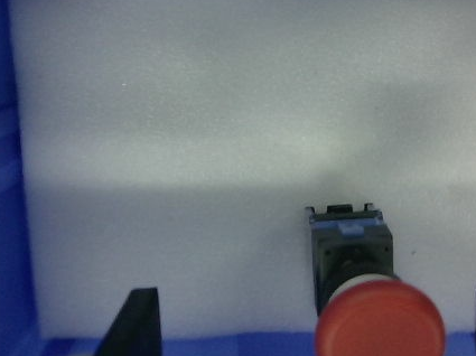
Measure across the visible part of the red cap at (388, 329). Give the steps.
Real span ≈ 3.8 cm
Edge pixels: (316, 329), (444, 329)
Span in the image = 444 - 316 = 128 px
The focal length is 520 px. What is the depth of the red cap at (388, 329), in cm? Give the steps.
Depth = focal length * real span / span in the image = 520 * 3.8 / 128 = 15.4 cm
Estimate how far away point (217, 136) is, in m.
0.218
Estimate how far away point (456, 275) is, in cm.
23.1
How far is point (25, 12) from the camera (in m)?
0.206
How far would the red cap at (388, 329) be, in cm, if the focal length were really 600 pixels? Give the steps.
Depth = focal length * real span / span in the image = 600 * 3.8 / 128 = 17.8 cm
